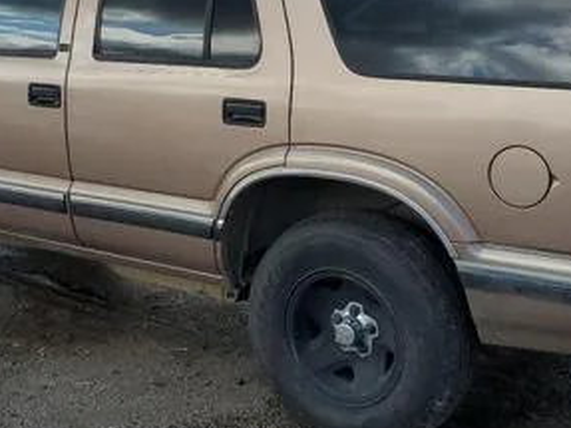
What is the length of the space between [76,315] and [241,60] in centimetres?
183

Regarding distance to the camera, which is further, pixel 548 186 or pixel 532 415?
pixel 532 415

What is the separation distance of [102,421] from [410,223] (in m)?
1.39

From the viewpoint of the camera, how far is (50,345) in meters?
4.36

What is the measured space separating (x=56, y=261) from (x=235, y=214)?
2.22 metres

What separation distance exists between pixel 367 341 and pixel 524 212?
0.77m

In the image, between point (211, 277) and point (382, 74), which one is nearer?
point (382, 74)

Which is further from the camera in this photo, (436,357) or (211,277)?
(211,277)

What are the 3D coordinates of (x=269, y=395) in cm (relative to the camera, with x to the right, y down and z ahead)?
(-6, 71, 389)

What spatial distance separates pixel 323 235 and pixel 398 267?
303 mm

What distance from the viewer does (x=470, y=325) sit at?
325 cm

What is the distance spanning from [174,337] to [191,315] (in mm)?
294

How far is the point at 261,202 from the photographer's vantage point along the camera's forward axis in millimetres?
3648

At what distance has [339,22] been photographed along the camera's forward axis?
10.7ft

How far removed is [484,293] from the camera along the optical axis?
306 cm

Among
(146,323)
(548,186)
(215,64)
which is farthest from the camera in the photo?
(146,323)

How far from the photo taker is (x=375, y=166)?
3.17 meters

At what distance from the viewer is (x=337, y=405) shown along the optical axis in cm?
345

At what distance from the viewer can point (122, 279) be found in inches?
207

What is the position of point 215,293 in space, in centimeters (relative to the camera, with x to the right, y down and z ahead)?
(-28, 32, 389)

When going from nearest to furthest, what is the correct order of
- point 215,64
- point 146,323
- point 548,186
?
point 548,186 < point 215,64 < point 146,323

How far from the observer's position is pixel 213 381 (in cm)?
403

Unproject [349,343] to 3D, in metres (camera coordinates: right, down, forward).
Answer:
(0.22, 0.45, 3.41)
